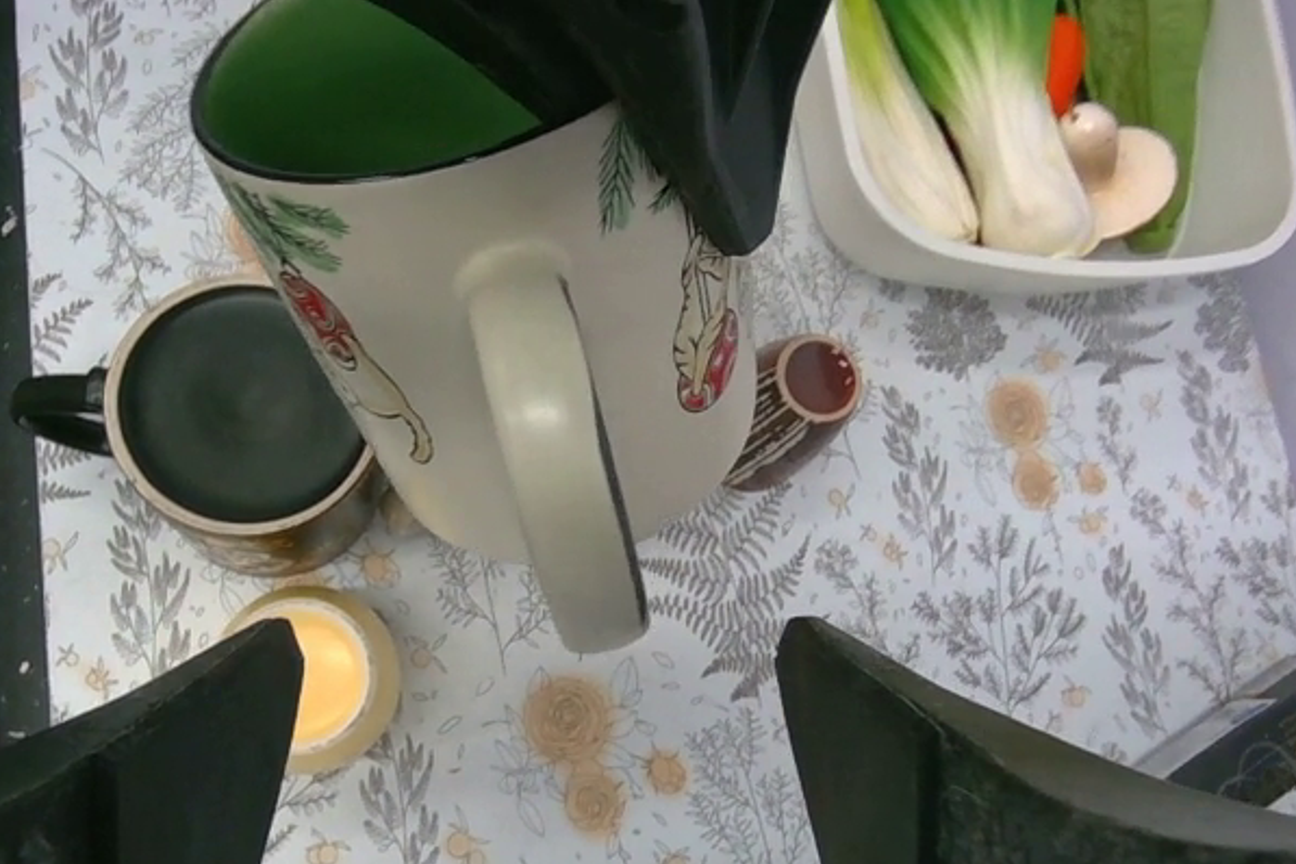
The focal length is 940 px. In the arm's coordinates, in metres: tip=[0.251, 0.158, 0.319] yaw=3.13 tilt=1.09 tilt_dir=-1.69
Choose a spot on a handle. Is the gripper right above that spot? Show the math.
Handle: pixel (524, 326)
Spot straight below the gripper: (412, 693)
Offset right in the picture ≈ -0.007 m (as if seen from straight overhead; perspective puts the point's pixel right of the landing spot)
Offset up in the picture ≈ 0.044 m
Picture right, in the arm's axes = (cos(yaw), sin(yaw)) = (cos(3.13), sin(3.13)) = (-1.000, 0.012)
Picture up, in the arm's axes = (-sin(yaw), cos(yaw)) = (-0.012, -1.000)
Move = offset right * picture right + offset up * picture up = -0.007 * (-1.000, 0.012) + 0.044 * (-0.012, -1.000) = (0.006, -0.044) m
Target = tip + move = (0.251, 0.158) + (0.006, -0.044) = (0.257, 0.114) m
Length of the move = sqrt(0.006^2 + (-0.044)^2) = 0.044 m
Lined up (within 0.02 m)? 0.044 >= 0.02, so no
